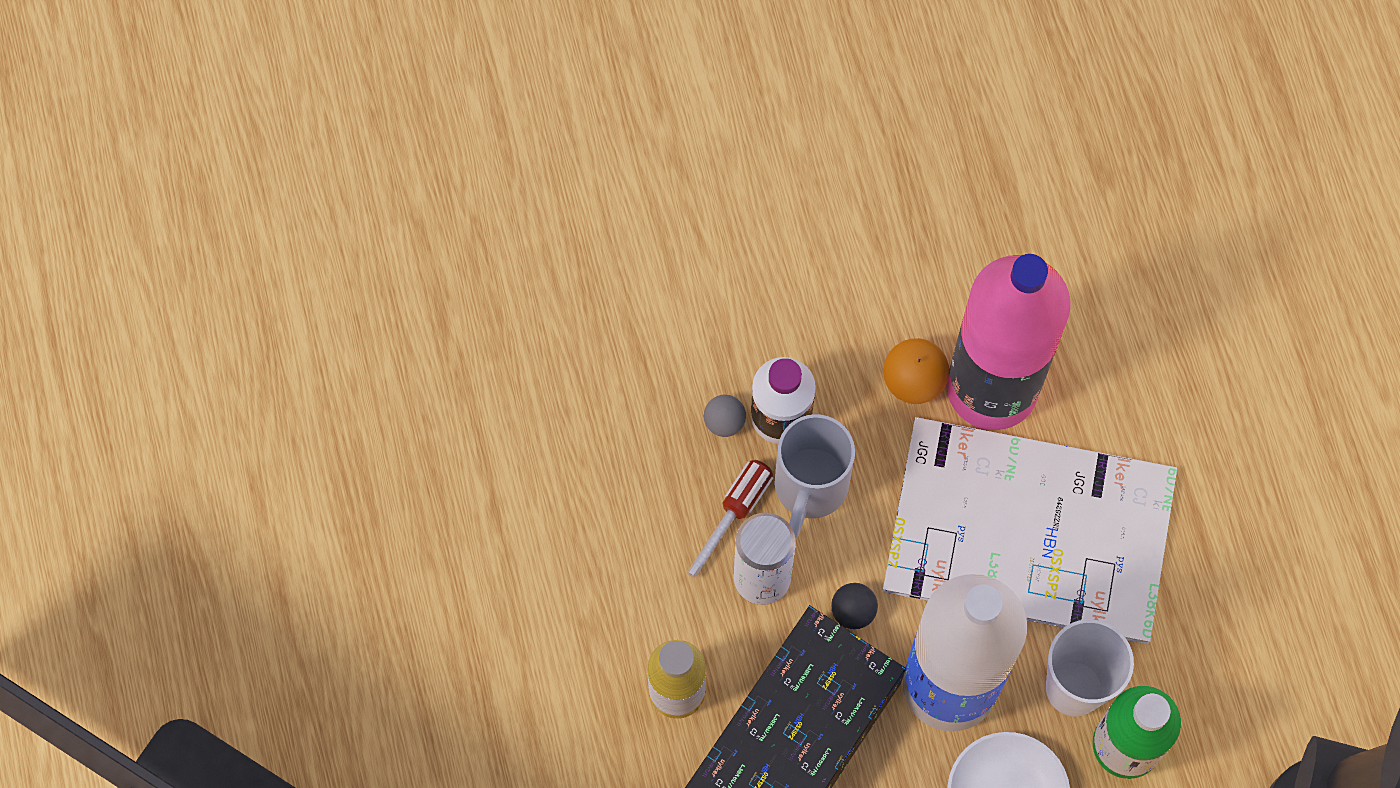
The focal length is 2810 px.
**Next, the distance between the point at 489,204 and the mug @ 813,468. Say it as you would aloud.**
Forty-one centimetres.

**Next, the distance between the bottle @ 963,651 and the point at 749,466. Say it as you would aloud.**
Thirty-seven centimetres.

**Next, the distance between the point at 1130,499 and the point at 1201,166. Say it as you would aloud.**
Thirty-five centimetres.

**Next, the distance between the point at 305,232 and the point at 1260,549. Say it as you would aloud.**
Ninety-six centimetres.

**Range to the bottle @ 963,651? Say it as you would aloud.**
Two hundred thirty-two centimetres.

